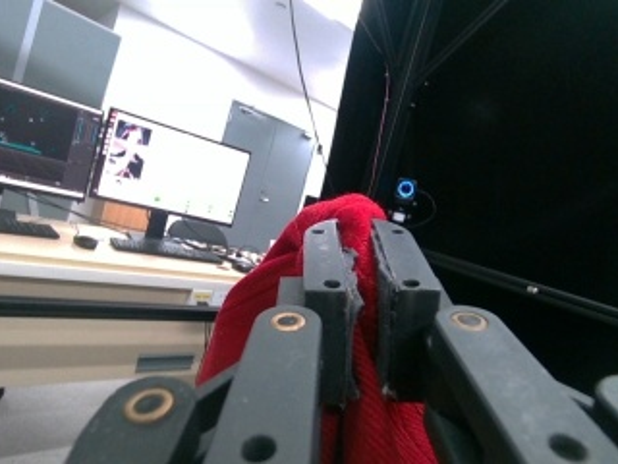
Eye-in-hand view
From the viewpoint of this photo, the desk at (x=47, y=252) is 1268 mm away.
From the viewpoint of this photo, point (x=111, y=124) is 1587 mm away.
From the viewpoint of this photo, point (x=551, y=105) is 1148 mm away.
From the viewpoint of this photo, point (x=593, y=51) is 1075 mm away.
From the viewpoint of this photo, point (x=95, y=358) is 1372 mm away.
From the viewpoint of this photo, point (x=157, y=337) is 1484 mm away.
